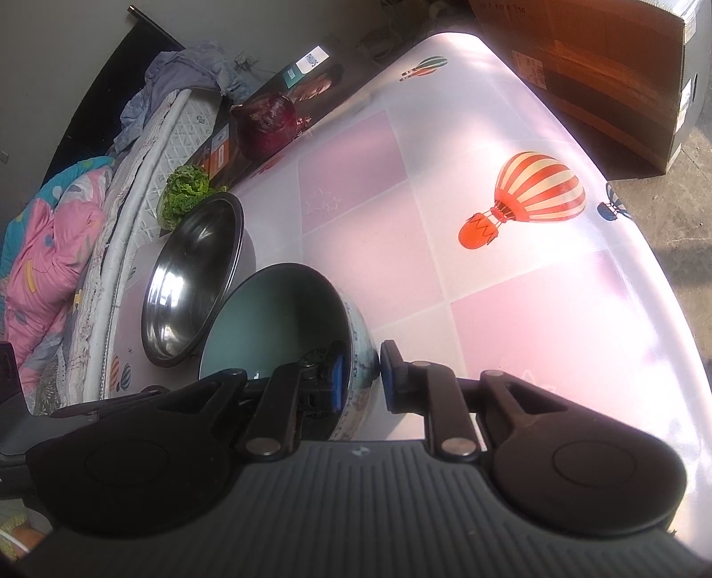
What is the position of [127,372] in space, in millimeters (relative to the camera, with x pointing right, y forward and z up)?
(-333, 380, -144)

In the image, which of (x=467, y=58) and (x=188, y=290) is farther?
(x=188, y=290)

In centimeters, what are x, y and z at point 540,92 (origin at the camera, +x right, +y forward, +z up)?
(47.9, 69.6, 47.8)

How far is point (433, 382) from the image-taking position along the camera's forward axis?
86 mm

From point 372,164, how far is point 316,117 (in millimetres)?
241

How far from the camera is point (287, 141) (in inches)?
16.82

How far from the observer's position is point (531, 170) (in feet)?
0.606

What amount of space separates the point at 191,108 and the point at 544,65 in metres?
1.225

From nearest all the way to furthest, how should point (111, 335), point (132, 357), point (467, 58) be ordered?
point (467, 58) < point (132, 357) < point (111, 335)

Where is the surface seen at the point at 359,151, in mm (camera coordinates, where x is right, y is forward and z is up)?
(0, 273, 104)

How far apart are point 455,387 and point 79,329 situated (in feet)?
2.373

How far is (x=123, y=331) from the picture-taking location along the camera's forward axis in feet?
1.456

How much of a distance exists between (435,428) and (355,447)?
0.058 ft

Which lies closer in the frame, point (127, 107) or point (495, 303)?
point (495, 303)

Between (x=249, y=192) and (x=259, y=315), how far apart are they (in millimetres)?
216

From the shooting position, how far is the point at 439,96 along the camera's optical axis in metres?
0.253

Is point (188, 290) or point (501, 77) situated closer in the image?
point (501, 77)

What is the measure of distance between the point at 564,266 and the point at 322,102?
426 mm

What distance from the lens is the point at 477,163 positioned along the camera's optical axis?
0.203 metres

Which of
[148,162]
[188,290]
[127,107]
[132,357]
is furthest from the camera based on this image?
[127,107]

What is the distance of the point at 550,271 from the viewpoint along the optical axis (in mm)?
153

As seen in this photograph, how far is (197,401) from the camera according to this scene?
75 mm

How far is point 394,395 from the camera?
0.316ft
